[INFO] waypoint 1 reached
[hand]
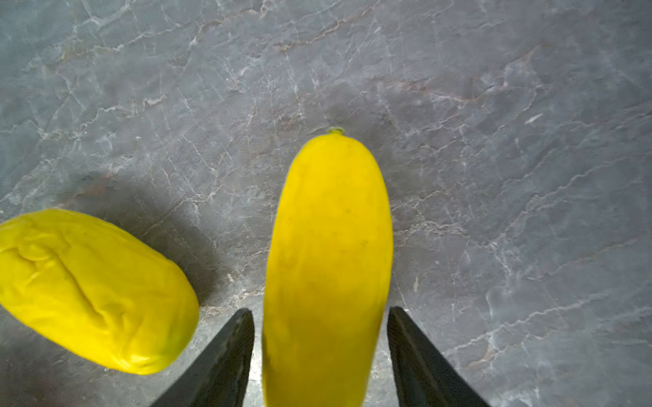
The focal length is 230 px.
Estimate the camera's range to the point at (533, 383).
Depth: 11.5 centimetres.
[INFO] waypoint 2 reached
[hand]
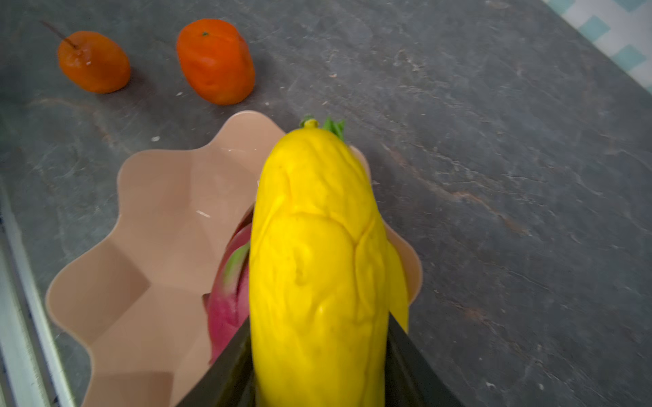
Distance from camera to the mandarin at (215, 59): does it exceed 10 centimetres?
yes
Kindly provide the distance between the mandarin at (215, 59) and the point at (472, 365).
Roughly 36.2 centimetres.
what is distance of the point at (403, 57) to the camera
The point at (403, 57) sits about 30.2 centimetres away.
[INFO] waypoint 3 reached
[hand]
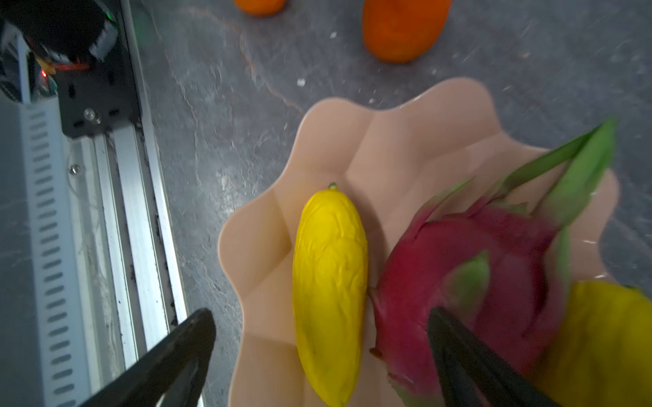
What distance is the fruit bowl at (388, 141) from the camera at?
I'd say 17.5 centimetres.
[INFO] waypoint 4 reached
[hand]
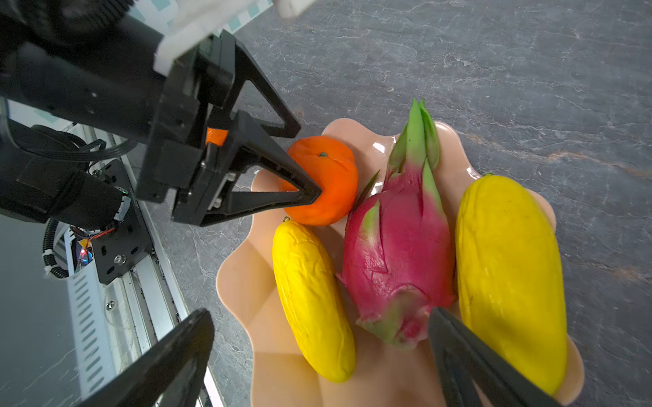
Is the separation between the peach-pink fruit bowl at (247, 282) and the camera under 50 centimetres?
yes
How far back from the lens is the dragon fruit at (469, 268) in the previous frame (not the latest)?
Approximately 11.2 centimetres.
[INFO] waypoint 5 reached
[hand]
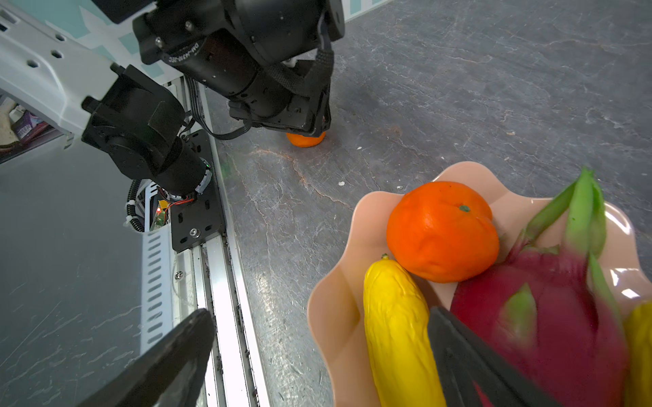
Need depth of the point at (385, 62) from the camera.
The camera is 40.4 centimetres from the point at (385, 62).
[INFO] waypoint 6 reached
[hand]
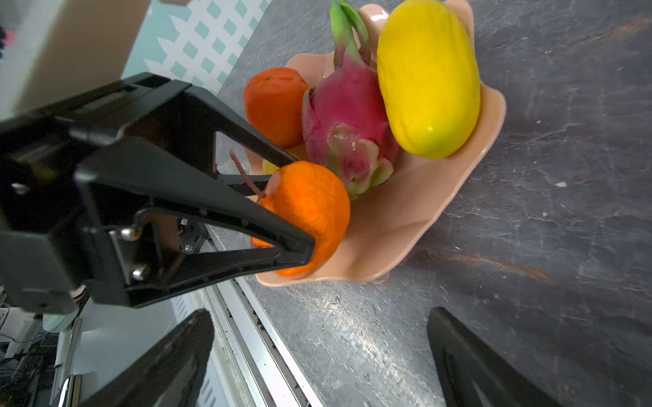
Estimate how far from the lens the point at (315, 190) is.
11.7 centimetres from the camera.
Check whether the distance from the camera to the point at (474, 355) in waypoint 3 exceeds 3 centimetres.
yes
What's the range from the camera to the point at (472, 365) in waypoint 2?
The point at (472, 365) in waypoint 2 sits about 21.0 centimetres away.
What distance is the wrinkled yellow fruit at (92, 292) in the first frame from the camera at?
Maybe 10.3 centimetres.
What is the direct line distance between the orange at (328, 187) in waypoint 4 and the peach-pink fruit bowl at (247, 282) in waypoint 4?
Close to 10.7 centimetres.
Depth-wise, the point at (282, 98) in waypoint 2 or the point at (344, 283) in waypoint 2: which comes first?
The point at (344, 283) in waypoint 2 is nearer.
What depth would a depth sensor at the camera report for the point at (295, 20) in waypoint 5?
Depth: 14.0 centimetres.
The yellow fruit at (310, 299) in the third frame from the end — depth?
About 17.2 centimetres.
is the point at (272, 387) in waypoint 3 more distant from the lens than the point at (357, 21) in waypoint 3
no
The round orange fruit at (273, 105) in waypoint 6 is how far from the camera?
The camera is 21.7 centimetres from the round orange fruit at (273, 105) in waypoint 6.
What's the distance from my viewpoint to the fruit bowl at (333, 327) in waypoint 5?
18.1 centimetres or so.
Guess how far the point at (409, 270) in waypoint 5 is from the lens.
I'd estimate 18.0 centimetres.
